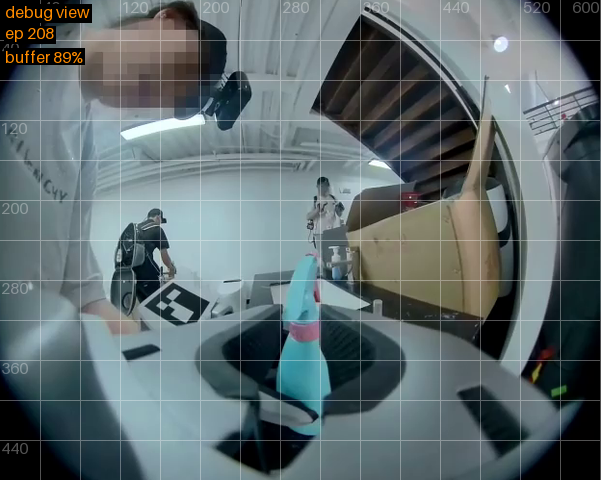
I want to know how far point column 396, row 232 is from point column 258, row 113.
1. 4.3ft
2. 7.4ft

2.

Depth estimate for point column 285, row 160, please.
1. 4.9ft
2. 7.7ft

2.

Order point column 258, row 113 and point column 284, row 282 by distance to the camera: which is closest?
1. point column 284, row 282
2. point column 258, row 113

1.

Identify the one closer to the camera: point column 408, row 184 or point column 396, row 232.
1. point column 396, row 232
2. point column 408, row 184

1.

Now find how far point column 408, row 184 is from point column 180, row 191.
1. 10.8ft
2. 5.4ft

1.

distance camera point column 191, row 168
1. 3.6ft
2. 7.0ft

2.

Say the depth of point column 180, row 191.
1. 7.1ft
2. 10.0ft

1.

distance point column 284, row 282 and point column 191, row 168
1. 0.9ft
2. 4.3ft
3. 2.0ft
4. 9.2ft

4.

